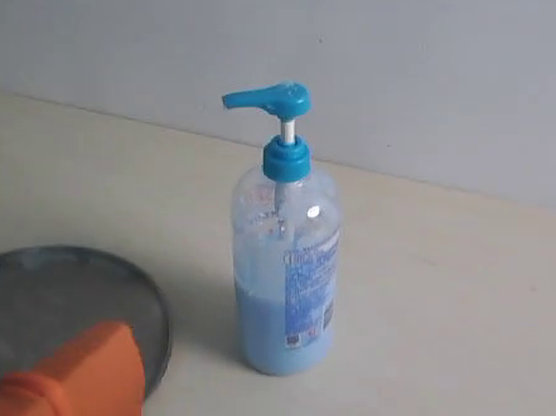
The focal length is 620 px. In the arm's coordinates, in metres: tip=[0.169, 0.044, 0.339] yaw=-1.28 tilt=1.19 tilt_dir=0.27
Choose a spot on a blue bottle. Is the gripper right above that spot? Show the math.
Blue bottle: at (285, 279)
Going straight down, the gripper lands: below the picture
Error right in the picture ≈ -0.035 m
Error up in the picture ≈ 0.242 m
Picture right, in the arm's axes = (cos(yaw), sin(yaw)) = (cos(-1.28), sin(-1.28)) = (0.287, -0.958)
Picture up, in the arm's axes = (-sin(yaw), cos(yaw)) = (0.958, 0.287)
Move = error right × picture right + error up × picture up = -0.035 × (0.287, -0.958) + 0.242 × (0.958, 0.287) = (0.222, 0.103) m
Target = tip + move = (0.169, 0.044) + (0.222, 0.103) = (0.391, 0.147) m
Length of the move = √(0.222² + 0.103²) = 0.245 m
Lined up (within 0.02 m)? 0.245 ≥ 0.02, so no
